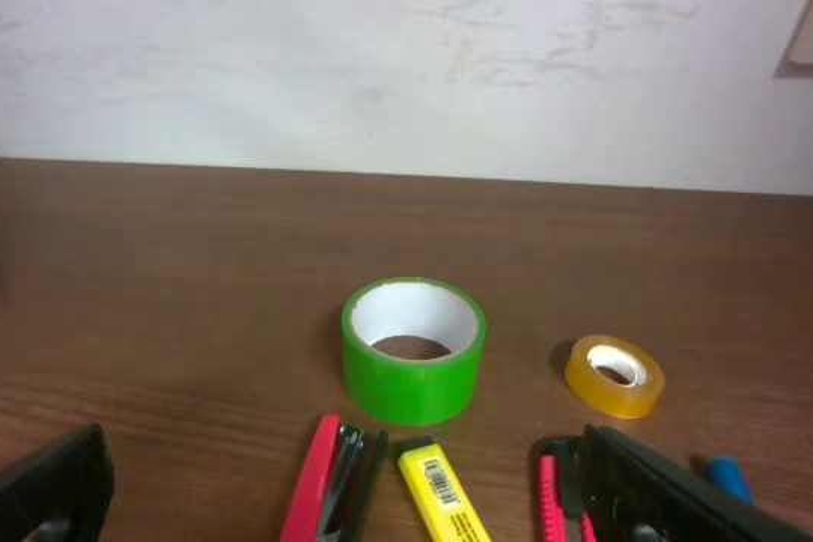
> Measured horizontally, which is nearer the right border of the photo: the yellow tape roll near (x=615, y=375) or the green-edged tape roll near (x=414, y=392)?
the yellow tape roll
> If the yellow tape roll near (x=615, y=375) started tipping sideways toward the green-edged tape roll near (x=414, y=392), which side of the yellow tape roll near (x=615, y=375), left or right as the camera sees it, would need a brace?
left
